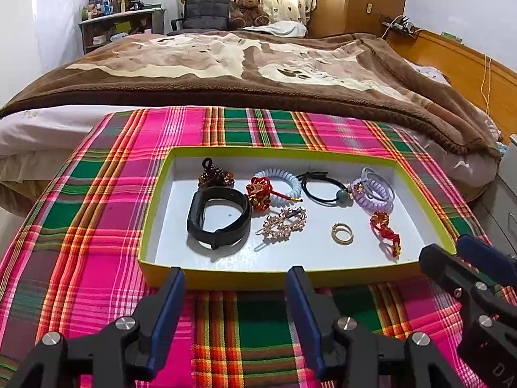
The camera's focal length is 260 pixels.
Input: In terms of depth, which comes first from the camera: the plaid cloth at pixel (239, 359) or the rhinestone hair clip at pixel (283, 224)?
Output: The plaid cloth
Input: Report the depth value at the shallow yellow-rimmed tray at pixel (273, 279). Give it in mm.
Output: 172 millimeters
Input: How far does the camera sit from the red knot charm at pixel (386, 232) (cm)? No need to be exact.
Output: 22 centimeters
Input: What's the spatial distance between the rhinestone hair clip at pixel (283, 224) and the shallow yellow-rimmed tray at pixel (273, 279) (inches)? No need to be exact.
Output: 3 inches
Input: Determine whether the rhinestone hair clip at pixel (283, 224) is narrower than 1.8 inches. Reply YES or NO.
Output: YES
